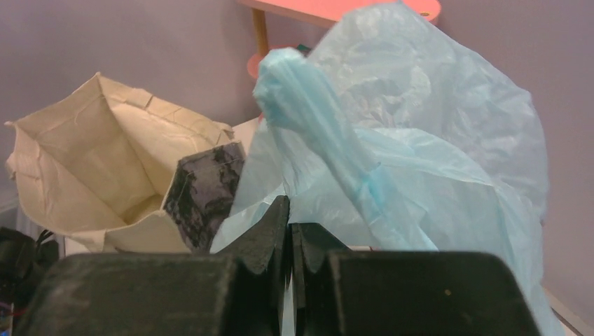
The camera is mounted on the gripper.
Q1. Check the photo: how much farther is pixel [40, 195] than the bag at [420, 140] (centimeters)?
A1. 21.1 cm

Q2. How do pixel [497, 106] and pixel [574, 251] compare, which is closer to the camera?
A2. pixel [497, 106]

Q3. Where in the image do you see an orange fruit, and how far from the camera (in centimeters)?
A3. not in the image

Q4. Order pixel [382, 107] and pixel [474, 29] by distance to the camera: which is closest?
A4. pixel [382, 107]

